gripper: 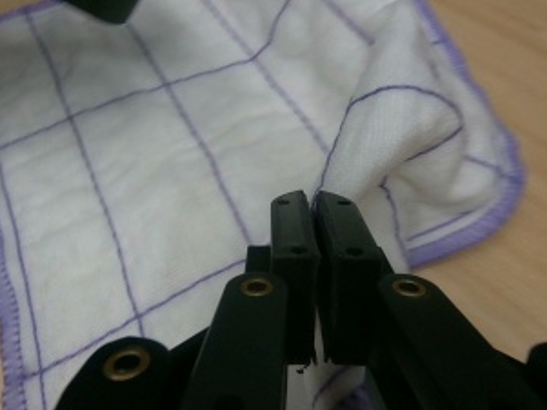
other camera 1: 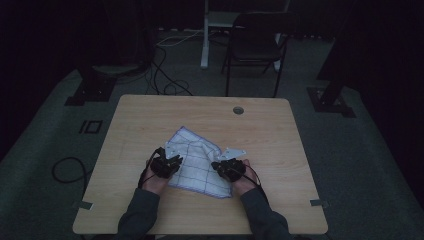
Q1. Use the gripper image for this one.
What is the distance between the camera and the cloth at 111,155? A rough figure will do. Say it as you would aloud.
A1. seventeen centimetres

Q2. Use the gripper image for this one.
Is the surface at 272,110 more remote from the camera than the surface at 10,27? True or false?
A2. false

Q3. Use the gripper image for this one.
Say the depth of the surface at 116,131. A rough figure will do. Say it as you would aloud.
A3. seventeen centimetres

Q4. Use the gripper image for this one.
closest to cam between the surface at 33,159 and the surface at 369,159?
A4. the surface at 369,159

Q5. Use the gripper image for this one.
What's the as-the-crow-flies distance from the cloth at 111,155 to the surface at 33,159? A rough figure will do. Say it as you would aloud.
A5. three centimetres

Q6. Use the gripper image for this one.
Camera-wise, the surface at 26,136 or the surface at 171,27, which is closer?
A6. the surface at 26,136

